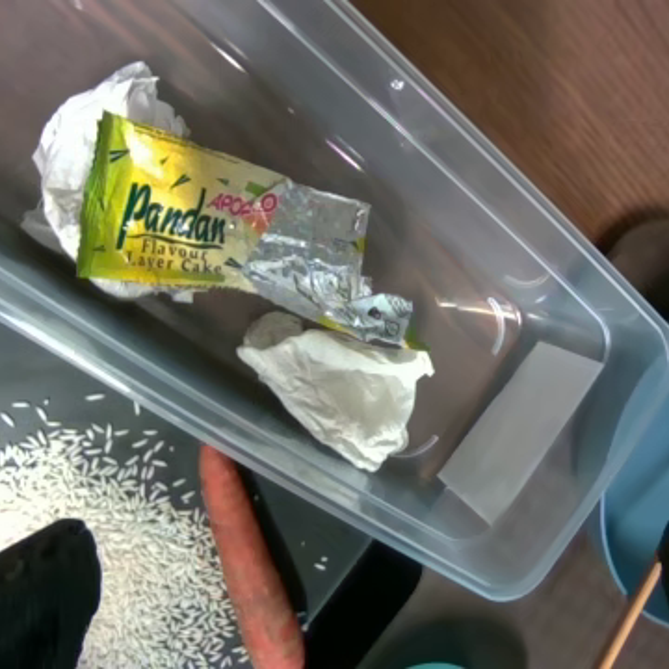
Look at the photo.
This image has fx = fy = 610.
State whether the white tissue at pixel column 341, row 380 appears left or right of the gripper.
Answer: left
distance from camera to the white tissue at pixel column 341, row 380?
Answer: approximately 26.2 cm
